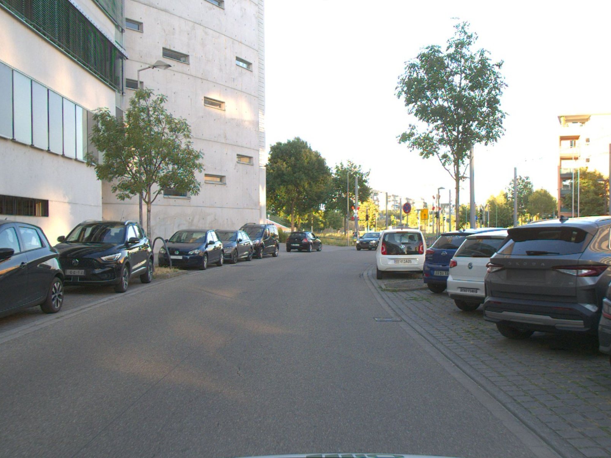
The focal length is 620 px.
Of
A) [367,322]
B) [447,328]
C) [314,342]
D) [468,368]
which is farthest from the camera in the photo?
[367,322]

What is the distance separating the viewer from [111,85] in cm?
2982

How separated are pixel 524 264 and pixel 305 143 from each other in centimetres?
6093

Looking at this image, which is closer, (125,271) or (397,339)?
(397,339)

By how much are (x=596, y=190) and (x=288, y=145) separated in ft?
115

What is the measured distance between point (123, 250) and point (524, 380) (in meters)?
10.6

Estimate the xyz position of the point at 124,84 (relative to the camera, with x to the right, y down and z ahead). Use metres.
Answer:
(-9.39, -7.13, 32.26)

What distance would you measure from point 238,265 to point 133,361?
2013 cm

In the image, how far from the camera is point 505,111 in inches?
698

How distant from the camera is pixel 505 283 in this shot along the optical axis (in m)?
7.94

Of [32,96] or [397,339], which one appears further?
[32,96]

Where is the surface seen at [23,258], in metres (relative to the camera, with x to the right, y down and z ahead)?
(-4.42, 0.44, 9.80)

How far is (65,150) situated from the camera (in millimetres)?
28446

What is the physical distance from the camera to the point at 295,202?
226 ft

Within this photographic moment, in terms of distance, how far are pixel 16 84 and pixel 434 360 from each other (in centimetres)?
1770

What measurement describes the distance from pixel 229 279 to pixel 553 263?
513 inches

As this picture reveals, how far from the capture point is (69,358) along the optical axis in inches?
295

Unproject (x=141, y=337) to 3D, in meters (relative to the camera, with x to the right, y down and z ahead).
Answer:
(-2.34, 1.47, 8.86)

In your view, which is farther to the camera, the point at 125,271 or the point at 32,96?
the point at 32,96

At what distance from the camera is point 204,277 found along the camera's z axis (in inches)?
790

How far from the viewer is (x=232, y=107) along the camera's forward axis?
135 ft

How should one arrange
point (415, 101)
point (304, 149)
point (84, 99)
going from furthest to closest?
point (304, 149)
point (84, 99)
point (415, 101)

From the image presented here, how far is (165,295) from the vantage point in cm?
1444
